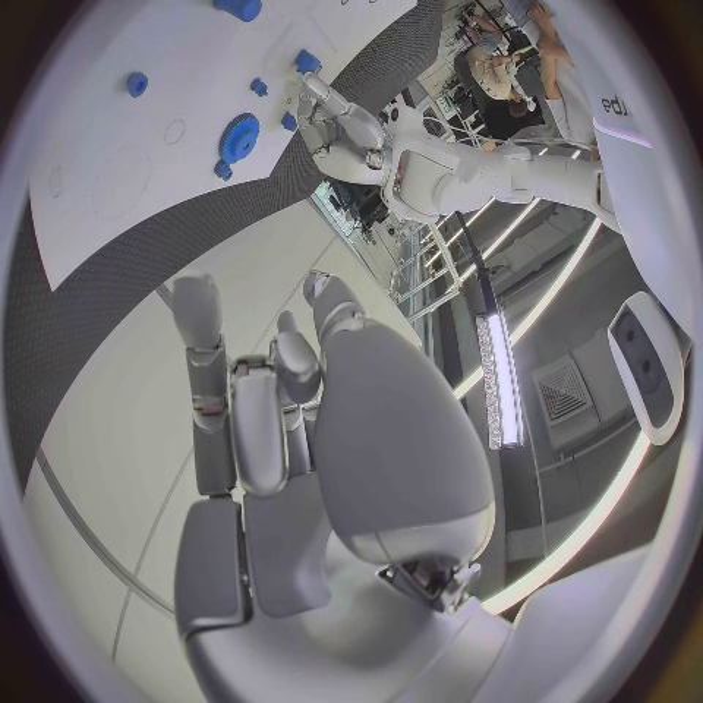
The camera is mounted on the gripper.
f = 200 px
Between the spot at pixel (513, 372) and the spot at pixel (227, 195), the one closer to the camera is the spot at pixel (227, 195).
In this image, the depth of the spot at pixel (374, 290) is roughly 1482 millimeters.
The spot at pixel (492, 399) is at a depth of 519 millimeters.
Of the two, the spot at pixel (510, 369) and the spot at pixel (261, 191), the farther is the spot at pixel (510, 369).
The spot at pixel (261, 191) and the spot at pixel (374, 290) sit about 1184 millimeters from each other.
